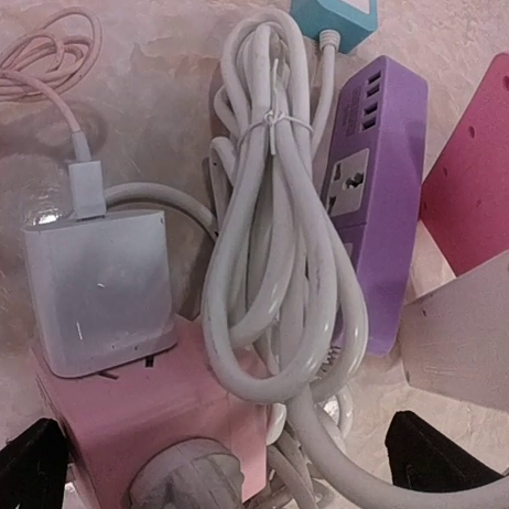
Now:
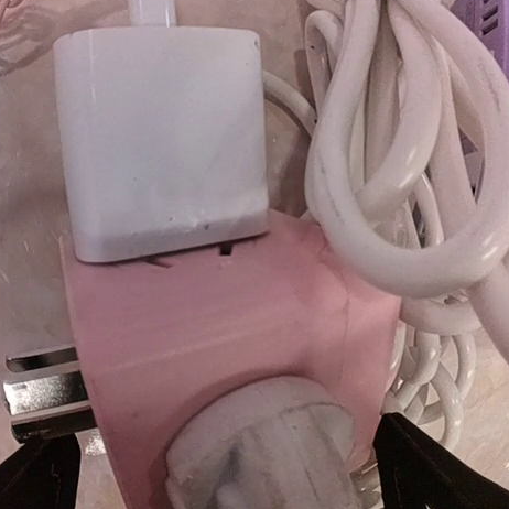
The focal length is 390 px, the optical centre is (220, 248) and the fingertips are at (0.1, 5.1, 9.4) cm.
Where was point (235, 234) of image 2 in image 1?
[154, 349]
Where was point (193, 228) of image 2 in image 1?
[127, 350]
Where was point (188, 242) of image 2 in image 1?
[125, 359]
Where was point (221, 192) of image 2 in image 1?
[144, 324]
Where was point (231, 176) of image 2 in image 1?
[149, 313]
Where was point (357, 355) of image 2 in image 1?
[237, 424]
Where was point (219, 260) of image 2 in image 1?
[146, 371]
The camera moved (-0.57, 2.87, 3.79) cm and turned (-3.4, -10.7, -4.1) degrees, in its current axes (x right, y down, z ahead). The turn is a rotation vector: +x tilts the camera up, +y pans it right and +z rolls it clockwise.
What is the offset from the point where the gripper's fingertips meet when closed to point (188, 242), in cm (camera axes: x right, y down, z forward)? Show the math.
In image 1: (125, 359)
Lens distortion: too large to triangulate
Depth ≈ 7.8 cm
Right of the camera = (x − centre x) × depth ÷ focal length = (188 − 220) × 7.8 ÷ 390 = -0.6 cm
Down from the camera = (y − centre y) × depth ÷ focal length = (242 − 248) × 7.8 ÷ 390 = -0.1 cm
From the fingertips = (right, down, depth) − fingertips = (-0.6, -0.1, 7.8) − (0.1, 5.1, 9.4) = (-0.7, -5.2, -1.6) cm
Between the fingers? no
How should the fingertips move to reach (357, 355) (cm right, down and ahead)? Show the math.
In image 1: (237, 424)
Lens distortion: too large to triangulate
Depth ≈ 7.4 cm
Right of the camera ≈ 2.8 cm
Down from the camera ≈ 2.2 cm
From the fingertips = (right, down, depth) − fingertips = (2.8, 2.2, 7.4) − (0.1, 5.1, 9.4) = (2.7, -2.9, -2.0) cm
Between the fingers? no
